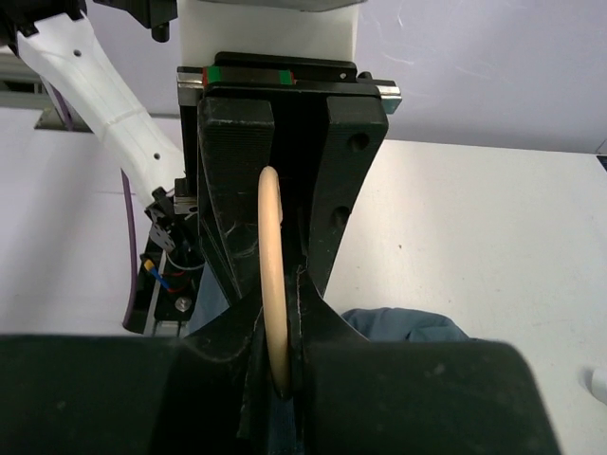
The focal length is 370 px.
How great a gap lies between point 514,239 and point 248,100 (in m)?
0.606

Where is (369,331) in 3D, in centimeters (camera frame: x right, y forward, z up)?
(8.4, 47.6, -12.6)

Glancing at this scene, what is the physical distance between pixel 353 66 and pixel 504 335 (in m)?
0.489

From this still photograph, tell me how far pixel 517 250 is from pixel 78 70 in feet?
2.070

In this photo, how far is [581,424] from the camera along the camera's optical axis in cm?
3.0

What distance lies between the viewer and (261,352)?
0.087 meters

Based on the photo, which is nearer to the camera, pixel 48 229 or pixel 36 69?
pixel 36 69

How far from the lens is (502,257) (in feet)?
1.885

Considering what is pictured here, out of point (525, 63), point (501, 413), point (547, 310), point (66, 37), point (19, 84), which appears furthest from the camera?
point (19, 84)

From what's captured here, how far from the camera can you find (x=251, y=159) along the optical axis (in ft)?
0.395

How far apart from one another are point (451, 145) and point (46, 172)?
722 millimetres

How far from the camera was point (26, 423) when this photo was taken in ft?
0.095

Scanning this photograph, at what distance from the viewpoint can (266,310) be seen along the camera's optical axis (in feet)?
0.314

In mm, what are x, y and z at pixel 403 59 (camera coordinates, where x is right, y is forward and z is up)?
(169, 625, 294)

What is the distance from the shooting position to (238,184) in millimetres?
126

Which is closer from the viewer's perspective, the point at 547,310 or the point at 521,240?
the point at 547,310

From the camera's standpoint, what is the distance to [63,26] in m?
0.350
